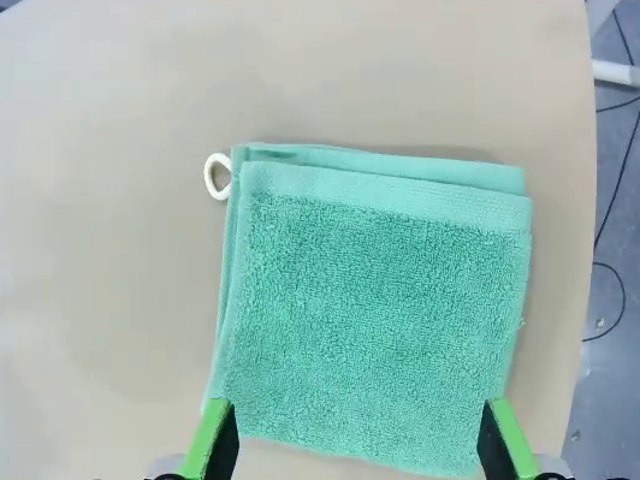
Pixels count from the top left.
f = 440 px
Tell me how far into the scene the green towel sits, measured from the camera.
23.1 cm
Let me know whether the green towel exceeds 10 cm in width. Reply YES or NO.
YES
